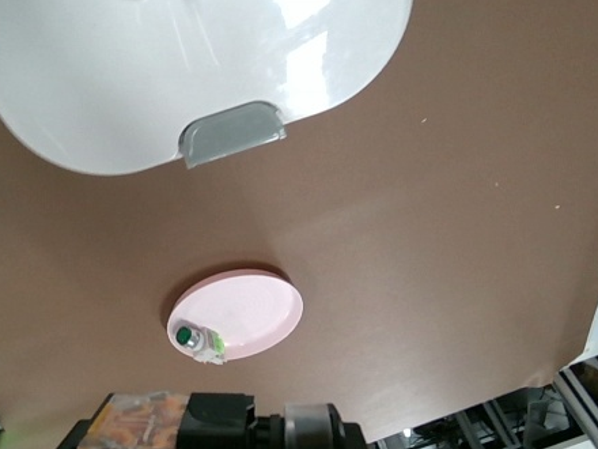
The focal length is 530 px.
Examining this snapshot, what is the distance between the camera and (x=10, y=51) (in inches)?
9.87

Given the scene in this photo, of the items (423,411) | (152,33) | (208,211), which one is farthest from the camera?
(423,411)

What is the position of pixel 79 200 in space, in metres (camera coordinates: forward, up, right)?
(0.508, 0.024, -0.218)

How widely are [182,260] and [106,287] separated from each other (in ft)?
0.317

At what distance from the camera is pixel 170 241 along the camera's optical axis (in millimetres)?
582

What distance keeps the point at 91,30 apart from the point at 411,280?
1.988ft

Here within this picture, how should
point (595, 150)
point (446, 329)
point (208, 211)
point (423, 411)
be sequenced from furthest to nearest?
1. point (423, 411)
2. point (446, 329)
3. point (595, 150)
4. point (208, 211)

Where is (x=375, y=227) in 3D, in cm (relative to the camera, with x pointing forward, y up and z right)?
(66.7, -0.5, 9.4)

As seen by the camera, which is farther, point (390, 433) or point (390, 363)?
point (390, 433)

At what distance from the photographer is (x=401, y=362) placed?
0.944 metres

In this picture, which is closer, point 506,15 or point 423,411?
point 506,15

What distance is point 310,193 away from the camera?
1.953 ft

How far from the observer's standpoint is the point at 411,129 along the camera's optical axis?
1.884 feet

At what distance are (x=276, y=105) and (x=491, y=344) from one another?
82.3 cm

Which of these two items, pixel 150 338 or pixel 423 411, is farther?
pixel 423 411

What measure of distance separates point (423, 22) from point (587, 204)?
42.3cm

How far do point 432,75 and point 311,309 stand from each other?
1.184 ft

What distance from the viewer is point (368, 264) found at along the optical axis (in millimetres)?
716

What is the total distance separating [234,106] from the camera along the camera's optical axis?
31.0cm

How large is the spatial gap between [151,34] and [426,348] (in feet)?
2.617

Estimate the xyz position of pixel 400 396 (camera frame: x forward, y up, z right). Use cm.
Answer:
(105.2, -34.4, 20.1)

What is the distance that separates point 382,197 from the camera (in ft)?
2.076

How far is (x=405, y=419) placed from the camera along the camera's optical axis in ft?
3.768
